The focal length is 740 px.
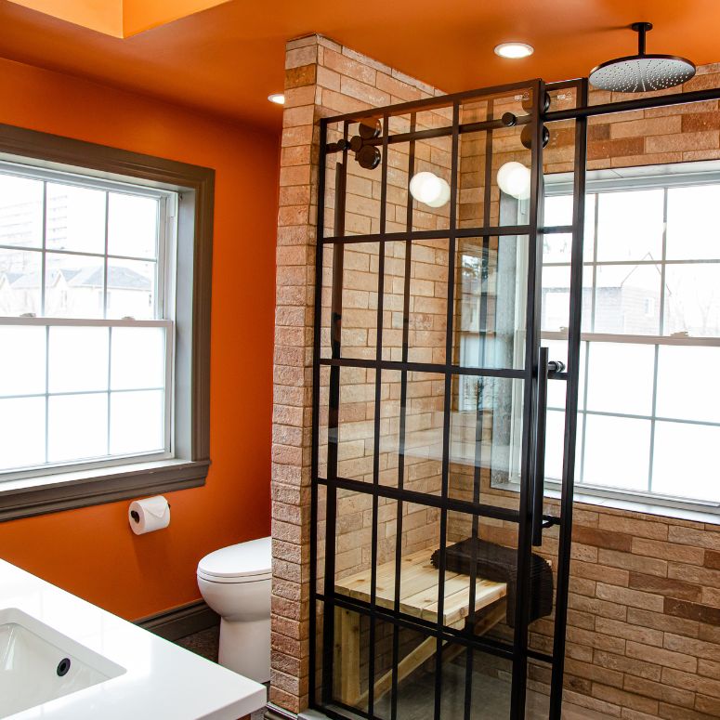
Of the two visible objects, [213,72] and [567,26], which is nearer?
[567,26]

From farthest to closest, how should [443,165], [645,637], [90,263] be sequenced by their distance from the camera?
[90,263]
[645,637]
[443,165]

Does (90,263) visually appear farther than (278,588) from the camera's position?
Yes

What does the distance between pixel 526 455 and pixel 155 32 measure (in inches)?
74.2

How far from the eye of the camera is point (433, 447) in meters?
2.36

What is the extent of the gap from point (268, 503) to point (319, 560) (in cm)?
144

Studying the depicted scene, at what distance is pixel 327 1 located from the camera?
7.30ft

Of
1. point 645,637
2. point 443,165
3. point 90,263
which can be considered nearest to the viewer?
point 443,165

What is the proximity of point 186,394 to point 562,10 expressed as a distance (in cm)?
233

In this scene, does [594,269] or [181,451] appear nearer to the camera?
[594,269]

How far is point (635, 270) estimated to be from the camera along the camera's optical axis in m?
2.91

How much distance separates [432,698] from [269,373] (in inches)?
80.1

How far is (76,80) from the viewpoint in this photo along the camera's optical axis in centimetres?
309

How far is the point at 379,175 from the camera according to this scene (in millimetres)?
2461

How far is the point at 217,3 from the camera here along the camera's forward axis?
2281 millimetres

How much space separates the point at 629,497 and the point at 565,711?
867 millimetres

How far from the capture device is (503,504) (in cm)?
220

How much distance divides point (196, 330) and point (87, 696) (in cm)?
240

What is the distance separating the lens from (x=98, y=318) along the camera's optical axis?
11.0ft

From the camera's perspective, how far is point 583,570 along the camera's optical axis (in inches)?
114

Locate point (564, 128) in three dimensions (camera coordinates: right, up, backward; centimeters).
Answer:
(59, 66, -212)

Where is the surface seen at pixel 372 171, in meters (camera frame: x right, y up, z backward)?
(0.04, 0.63, -2.47)

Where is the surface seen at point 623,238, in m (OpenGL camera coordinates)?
(1.05, 0.48, -2.94)
